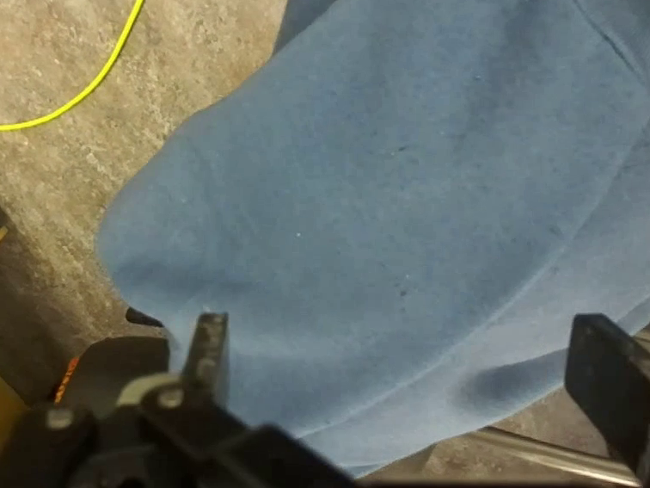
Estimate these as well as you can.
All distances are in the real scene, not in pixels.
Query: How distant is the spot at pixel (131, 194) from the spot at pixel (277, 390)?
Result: About 126 millimeters
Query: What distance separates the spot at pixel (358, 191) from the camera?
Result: About 248 millimeters
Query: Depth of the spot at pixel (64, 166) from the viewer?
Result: About 1356 millimeters
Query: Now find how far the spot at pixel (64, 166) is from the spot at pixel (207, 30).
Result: About 477 millimeters
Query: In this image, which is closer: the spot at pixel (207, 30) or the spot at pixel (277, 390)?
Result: The spot at pixel (277, 390)
